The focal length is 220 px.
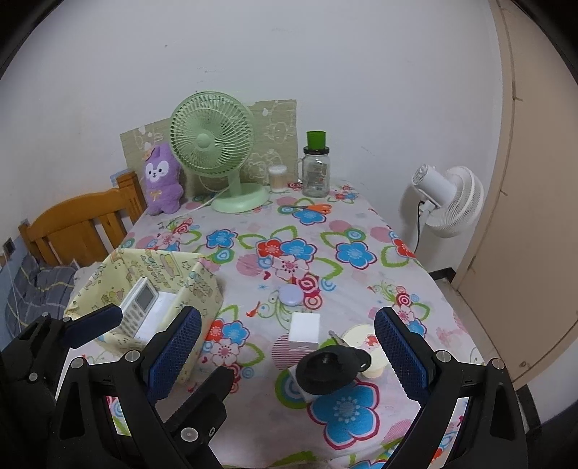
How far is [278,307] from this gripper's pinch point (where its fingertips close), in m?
0.207

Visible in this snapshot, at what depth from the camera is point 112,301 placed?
0.931 ft

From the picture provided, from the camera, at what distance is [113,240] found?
0.706 m

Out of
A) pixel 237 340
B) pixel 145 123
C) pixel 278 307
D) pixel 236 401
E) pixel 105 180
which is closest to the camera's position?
pixel 236 401

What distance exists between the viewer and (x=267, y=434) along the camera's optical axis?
0.587ft

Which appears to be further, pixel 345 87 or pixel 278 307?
pixel 345 87

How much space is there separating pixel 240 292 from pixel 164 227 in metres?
0.347

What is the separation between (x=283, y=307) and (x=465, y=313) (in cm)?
134.0

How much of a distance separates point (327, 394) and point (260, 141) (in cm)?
67.2

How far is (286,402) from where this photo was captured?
0.692 ft

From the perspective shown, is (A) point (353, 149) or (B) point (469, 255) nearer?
(A) point (353, 149)

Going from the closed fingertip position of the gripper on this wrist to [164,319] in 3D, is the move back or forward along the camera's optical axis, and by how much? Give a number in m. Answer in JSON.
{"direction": "forward", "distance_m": 0.069}

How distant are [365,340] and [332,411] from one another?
0.104 metres

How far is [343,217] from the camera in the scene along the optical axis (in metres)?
0.527

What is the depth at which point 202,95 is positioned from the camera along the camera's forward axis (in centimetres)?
37.0

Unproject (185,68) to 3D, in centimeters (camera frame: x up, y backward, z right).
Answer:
(53.5, -44.9, -30.5)

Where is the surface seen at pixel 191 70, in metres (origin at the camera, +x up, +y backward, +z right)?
(0.527, -0.457, -0.285)

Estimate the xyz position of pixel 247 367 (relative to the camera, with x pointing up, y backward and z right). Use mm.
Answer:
(-153, -250, -50)

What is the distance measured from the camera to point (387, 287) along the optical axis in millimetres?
341

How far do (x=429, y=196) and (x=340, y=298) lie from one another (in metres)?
0.583

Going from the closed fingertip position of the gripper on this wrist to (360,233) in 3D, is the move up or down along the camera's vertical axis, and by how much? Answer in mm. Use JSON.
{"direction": "up", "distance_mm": 67}

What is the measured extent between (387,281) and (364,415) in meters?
0.227

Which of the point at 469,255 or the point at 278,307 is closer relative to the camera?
the point at 278,307

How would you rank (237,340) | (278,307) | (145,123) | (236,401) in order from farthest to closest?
(145,123), (278,307), (237,340), (236,401)

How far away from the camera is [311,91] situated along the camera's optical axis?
55.6 cm

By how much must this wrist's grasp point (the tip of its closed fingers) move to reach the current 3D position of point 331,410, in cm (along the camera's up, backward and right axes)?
(-14.8, -6.8, 4.9)

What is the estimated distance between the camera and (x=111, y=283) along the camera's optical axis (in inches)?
11.31
